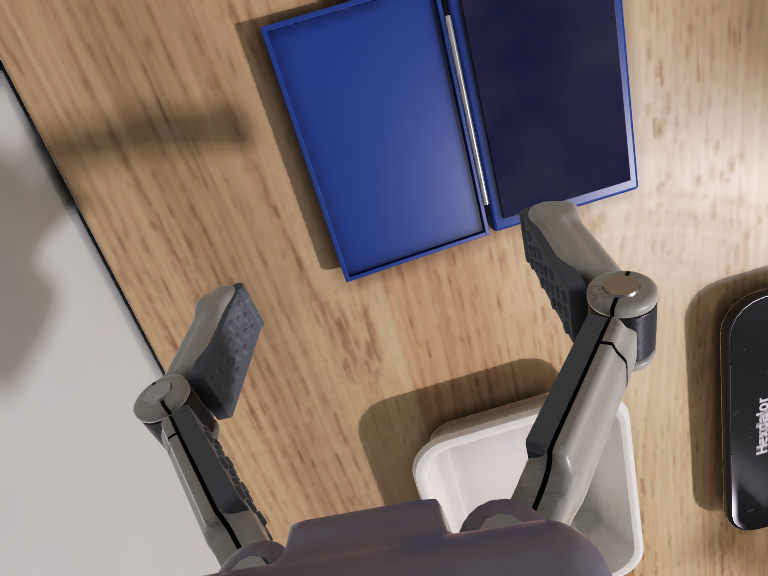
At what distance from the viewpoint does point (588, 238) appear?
107 millimetres

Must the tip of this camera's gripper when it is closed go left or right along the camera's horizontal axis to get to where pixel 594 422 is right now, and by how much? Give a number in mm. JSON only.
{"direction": "right", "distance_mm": 32}

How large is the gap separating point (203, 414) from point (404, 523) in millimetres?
64

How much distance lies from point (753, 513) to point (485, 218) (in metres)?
0.263

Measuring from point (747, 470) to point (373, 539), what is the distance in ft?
1.083

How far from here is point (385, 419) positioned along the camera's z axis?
0.279 metres

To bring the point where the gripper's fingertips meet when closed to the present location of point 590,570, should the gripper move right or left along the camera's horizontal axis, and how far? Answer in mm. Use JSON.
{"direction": "right", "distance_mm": 21}

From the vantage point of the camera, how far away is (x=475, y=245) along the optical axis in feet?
0.810

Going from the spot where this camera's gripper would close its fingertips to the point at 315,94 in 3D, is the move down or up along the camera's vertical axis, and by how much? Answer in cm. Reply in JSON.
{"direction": "up", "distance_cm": 7.9}

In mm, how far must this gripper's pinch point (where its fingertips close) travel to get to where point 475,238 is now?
117

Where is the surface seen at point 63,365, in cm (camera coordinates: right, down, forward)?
(-12.3, 3.0, 19.0)

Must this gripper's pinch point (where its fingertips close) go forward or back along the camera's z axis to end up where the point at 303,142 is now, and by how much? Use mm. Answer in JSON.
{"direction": "forward", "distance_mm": 78}

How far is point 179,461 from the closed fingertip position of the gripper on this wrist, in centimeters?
6.3

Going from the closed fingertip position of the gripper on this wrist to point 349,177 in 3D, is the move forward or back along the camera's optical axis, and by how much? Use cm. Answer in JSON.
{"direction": "forward", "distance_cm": 8.9}

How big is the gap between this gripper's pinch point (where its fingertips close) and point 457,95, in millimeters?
120

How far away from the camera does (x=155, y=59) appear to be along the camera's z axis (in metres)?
0.204

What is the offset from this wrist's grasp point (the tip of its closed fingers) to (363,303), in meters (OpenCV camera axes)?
(-0.010, 0.009, 0.123)

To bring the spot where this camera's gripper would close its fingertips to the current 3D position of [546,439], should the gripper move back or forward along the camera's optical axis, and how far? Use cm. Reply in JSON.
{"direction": "back", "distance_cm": 5.8}

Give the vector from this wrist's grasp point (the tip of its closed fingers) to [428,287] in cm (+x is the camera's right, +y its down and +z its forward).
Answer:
(2.3, 0.1, 12.3)

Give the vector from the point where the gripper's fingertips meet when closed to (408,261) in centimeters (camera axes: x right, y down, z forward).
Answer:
(1.2, -1.1, 10.4)
